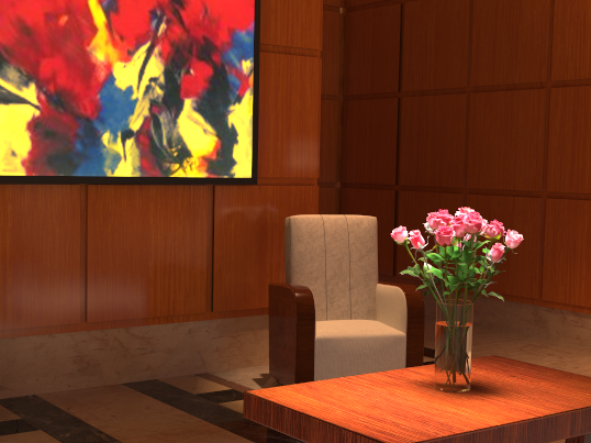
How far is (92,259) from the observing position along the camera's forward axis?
5.30m

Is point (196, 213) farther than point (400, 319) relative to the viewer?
Yes

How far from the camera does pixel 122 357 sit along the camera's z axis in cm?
548

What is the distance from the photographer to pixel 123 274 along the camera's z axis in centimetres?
541

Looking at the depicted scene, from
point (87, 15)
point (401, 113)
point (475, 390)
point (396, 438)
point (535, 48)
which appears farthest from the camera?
point (401, 113)

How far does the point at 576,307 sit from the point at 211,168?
2.98 metres

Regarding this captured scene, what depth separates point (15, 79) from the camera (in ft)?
16.2

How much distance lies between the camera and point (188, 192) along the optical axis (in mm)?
5624

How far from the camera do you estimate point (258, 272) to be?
5.94m

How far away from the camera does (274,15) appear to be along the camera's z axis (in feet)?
19.4

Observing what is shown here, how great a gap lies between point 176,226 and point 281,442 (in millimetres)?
1666

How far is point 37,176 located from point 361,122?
4322mm

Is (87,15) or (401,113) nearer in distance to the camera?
(87,15)

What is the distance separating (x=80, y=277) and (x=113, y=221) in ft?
1.16

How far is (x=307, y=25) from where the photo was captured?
19.8ft

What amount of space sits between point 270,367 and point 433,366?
7.02 ft

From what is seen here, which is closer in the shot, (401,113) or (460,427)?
(460,427)

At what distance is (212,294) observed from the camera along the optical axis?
580 centimetres

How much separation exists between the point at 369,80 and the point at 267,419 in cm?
609

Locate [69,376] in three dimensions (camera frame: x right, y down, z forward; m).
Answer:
(-1.23, 0.85, 5.30)

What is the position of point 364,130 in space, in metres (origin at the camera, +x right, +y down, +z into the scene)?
(0.62, -0.82, 8.80)

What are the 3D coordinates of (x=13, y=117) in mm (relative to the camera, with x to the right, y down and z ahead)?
(-1424, -527, 4932)

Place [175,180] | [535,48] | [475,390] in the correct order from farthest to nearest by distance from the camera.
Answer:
[535,48]
[175,180]
[475,390]
